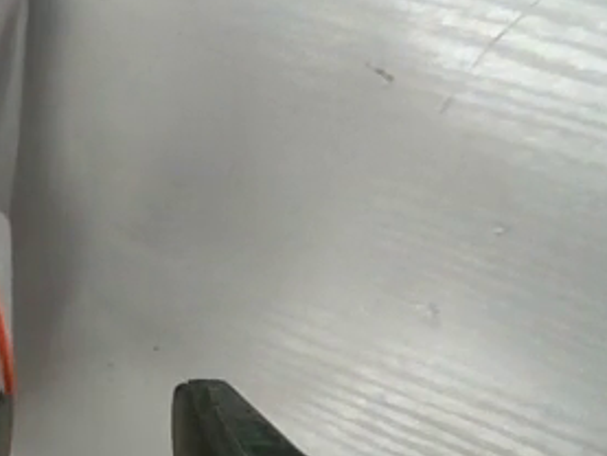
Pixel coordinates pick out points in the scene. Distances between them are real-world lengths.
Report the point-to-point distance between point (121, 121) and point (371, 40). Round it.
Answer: 3 inches
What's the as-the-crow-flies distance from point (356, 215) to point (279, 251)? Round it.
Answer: 1 inch
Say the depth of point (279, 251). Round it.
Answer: 11 inches
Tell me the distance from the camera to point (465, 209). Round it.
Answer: 10 inches
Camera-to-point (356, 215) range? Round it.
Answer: 10 inches
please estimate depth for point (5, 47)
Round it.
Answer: 12 inches
